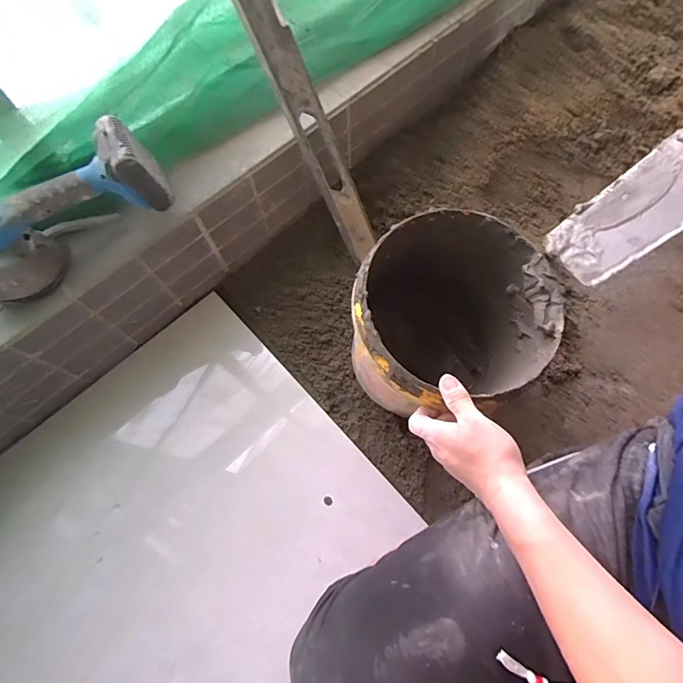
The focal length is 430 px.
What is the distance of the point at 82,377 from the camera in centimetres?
71.3

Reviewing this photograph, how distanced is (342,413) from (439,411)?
0.770 ft

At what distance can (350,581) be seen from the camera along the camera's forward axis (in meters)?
0.46

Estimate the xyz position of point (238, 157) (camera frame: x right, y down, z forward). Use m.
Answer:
(-0.157, -0.280, 0.659)

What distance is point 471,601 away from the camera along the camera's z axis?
0.37 metres

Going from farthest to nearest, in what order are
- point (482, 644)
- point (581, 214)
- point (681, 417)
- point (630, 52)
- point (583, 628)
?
point (630, 52), point (581, 214), point (681, 417), point (482, 644), point (583, 628)

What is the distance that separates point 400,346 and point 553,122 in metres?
0.52

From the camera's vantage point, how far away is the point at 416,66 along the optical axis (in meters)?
0.74

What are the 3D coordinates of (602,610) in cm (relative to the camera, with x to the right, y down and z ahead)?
(18.0, 18.5, 29.8)

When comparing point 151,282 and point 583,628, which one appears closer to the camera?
point 583,628

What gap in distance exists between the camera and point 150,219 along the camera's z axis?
618 mm

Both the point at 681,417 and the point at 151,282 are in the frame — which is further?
the point at 151,282

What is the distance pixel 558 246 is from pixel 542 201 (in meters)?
0.39

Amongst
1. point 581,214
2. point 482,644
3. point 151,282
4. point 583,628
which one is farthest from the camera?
point 151,282

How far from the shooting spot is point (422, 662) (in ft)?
1.18

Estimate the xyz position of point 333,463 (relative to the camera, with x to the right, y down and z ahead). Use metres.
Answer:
(-0.012, 0.185, 0.655)

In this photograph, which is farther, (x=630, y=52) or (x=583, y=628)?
(x=630, y=52)

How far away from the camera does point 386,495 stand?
0.63 meters

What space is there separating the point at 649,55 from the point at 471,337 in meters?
0.64

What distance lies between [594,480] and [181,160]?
0.67 metres

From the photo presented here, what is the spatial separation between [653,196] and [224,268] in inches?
24.20

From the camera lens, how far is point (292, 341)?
2.427 feet

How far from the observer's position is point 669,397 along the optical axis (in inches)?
28.74
